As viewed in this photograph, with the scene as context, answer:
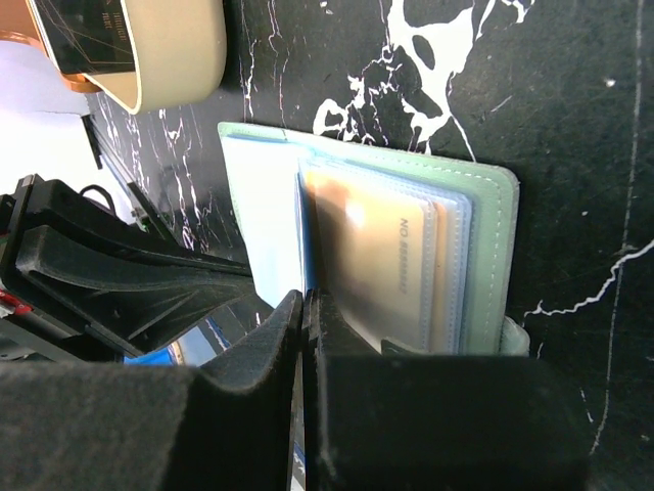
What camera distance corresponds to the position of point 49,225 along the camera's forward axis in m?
0.19

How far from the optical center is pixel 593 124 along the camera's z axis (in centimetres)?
7.7

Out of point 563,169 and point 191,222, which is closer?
point 563,169

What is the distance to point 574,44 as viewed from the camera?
0.244 ft

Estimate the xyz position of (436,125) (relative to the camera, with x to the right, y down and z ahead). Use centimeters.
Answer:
(2.9, -3.3, 10.6)

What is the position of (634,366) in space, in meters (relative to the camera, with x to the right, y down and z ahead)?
(0.066, 0.025, 0.086)

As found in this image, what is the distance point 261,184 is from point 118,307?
10.6 cm

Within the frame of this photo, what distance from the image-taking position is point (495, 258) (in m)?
0.10

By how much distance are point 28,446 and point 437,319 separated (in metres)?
0.10

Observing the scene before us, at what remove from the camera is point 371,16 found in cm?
11.1

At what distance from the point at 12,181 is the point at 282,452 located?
745 mm

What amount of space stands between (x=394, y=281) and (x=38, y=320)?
16.1 centimetres

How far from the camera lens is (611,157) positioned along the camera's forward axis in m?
0.08

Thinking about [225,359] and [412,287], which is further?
[412,287]

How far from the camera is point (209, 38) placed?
6.52 inches

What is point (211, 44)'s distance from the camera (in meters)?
0.17

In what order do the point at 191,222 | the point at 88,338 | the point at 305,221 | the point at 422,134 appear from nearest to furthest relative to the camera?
the point at 422,134, the point at 305,221, the point at 88,338, the point at 191,222

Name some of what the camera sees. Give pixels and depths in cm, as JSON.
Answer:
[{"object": "orange-tan credit card", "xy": [393, 261], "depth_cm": 12.4}]
